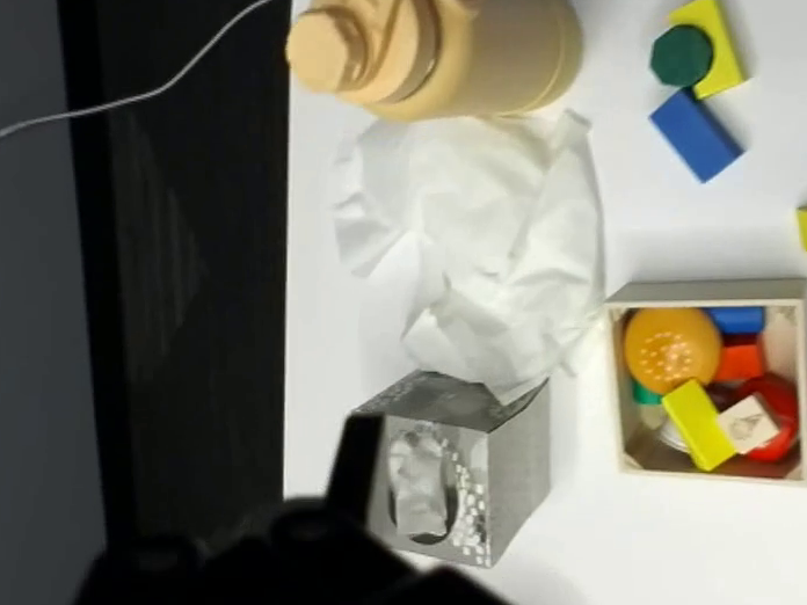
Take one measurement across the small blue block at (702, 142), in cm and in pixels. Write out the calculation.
Physical size ~ 6.1 cm
Opposite edges: (666, 100), (724, 168)
Size in pixels = sqrt((724 - 666)**2 + (168 - 100)**2) = 89 px
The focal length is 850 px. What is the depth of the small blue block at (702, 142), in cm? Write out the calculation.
Distance = focal length * physical size / size in pixels = 850 * 6.1 / 89 = 58.3 cm
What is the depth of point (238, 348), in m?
1.76
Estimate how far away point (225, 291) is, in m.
1.73
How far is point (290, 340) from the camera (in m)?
0.80
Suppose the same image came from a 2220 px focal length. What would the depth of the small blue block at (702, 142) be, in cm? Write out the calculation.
Distance = focal length * physical size / size in pixels = 2220 * 6.1 / 89 = 152.2 cm
